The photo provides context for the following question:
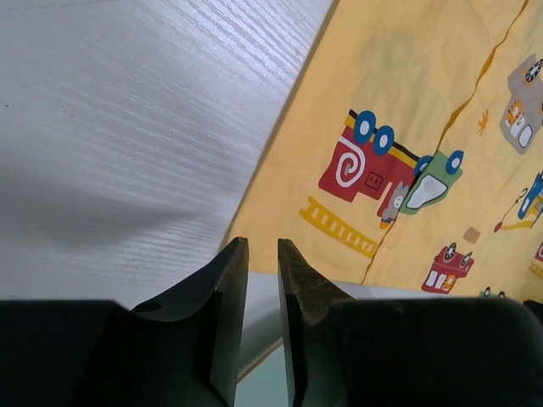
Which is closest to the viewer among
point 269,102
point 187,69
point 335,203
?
point 187,69

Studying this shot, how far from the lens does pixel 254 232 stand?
173 mm

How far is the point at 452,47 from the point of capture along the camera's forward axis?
194 mm

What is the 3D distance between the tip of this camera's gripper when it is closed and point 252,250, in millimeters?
30

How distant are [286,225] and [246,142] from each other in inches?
2.24

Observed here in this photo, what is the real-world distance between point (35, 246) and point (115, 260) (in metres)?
0.029

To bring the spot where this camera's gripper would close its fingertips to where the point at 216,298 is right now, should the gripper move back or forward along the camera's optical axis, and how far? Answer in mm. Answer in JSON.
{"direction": "back", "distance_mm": 61}

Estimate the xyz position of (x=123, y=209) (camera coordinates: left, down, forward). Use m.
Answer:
(0.059, 0.001, 0.130)

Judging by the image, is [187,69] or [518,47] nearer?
[187,69]

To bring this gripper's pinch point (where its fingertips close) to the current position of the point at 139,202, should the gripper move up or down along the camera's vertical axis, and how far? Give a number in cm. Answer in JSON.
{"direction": "up", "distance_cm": 1.9}

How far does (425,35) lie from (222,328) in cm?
18.1

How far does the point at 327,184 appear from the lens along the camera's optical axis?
0.188 metres

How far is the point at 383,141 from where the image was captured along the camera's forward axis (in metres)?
0.198

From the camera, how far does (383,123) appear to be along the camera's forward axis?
19.1 cm

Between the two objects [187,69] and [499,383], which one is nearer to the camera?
[499,383]

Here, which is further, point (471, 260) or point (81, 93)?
point (471, 260)

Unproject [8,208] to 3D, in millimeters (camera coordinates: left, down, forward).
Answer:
(88, 0, 109)

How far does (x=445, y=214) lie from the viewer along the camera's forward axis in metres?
0.282

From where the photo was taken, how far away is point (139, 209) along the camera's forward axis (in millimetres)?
134

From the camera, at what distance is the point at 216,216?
0.157m

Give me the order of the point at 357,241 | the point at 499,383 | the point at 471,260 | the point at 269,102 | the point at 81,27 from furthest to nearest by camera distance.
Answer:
the point at 471,260, the point at 357,241, the point at 269,102, the point at 81,27, the point at 499,383

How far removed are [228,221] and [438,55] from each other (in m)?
0.154

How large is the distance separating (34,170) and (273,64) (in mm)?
97

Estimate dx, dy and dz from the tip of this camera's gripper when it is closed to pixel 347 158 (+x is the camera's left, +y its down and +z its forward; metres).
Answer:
(-0.048, -0.045, 0.039)

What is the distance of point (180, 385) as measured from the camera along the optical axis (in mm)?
64

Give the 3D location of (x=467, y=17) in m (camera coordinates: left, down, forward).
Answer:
(-0.112, -0.111, 0.190)
